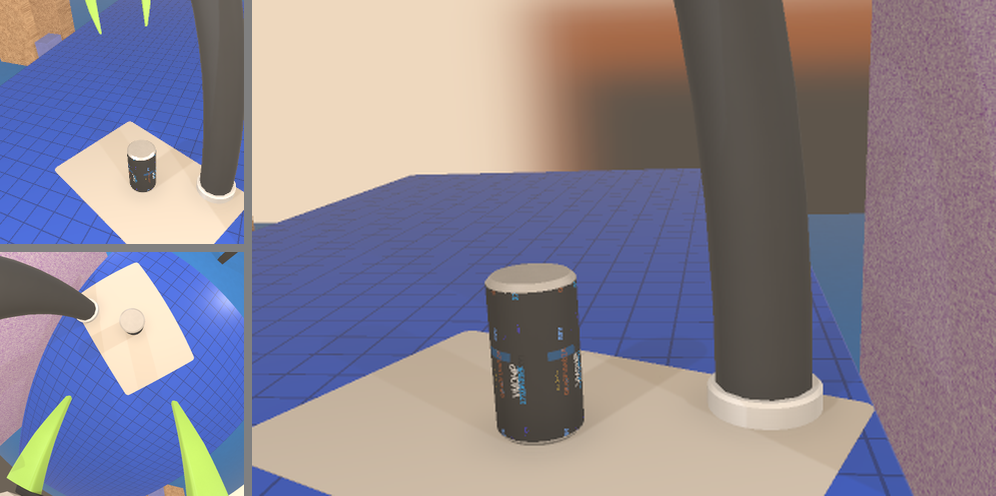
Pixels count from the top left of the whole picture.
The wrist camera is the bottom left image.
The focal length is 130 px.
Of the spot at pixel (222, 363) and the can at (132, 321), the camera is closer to the can at (132, 321).
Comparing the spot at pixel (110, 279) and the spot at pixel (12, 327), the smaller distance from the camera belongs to the spot at pixel (110, 279).
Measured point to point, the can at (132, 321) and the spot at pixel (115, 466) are 709 mm apart.
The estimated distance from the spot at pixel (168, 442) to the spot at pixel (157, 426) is 121 mm.
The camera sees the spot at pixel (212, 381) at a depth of 447 mm.
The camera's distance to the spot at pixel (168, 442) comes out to 537 mm.
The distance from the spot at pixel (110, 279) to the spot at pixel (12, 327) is 519 mm.
